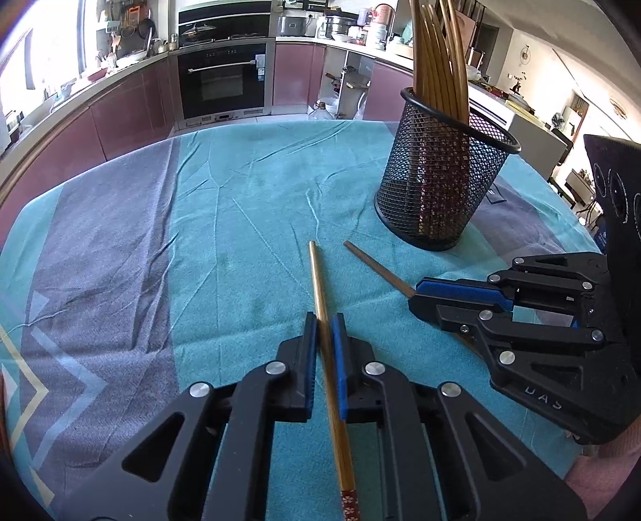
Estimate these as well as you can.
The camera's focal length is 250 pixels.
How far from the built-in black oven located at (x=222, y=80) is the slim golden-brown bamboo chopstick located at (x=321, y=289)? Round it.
82 in
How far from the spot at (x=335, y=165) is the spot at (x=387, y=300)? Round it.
5 in
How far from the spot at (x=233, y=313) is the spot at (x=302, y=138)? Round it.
7 in
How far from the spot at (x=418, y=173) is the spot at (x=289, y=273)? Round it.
4 in
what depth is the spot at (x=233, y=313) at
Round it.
5 in
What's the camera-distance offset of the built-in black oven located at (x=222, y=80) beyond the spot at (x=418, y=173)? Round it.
52 in
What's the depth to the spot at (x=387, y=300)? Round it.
5 in
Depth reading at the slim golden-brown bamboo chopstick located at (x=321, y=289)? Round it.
5 in
